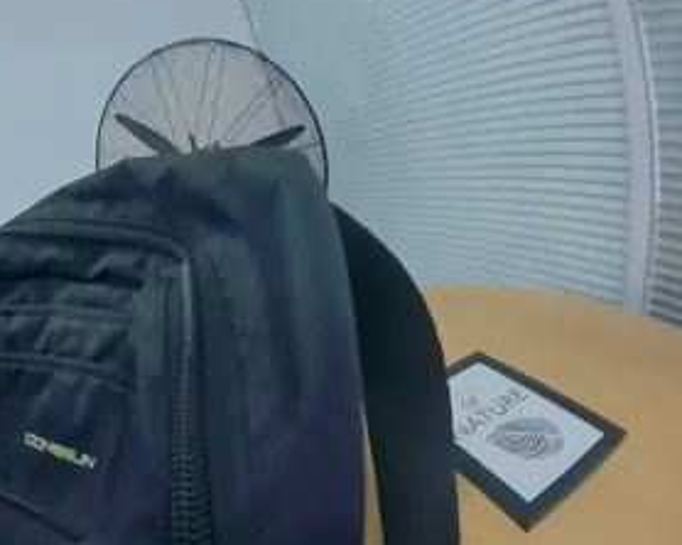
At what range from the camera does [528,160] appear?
0.709 metres

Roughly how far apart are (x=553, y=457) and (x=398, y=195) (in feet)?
2.617

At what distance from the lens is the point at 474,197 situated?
0.838 metres

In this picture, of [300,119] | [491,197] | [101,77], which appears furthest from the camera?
[101,77]

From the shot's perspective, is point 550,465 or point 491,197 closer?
point 550,465

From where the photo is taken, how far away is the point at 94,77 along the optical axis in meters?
1.088

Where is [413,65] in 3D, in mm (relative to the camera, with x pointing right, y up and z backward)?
(175, 454, -828)

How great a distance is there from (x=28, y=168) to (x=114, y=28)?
596 millimetres

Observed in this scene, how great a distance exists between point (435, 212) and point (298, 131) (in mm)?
391

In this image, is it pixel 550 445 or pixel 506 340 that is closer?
pixel 550 445

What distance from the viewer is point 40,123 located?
3.355 ft

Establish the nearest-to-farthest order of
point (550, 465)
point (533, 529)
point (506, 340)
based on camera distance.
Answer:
1. point (533, 529)
2. point (550, 465)
3. point (506, 340)

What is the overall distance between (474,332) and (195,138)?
904 mm

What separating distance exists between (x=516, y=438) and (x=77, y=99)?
59.61 inches

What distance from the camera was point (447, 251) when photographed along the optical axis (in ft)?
3.121

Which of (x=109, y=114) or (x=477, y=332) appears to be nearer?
(x=477, y=332)

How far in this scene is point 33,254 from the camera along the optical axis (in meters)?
0.152

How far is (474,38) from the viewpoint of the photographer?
69.3 cm

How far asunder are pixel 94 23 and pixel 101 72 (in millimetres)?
194

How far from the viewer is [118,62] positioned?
1.116m

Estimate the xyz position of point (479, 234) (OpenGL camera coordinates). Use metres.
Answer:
(0.305, 0.087, -0.858)

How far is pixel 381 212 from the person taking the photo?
1.103 m

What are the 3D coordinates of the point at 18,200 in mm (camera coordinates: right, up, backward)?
(-1113, 323, -1017)
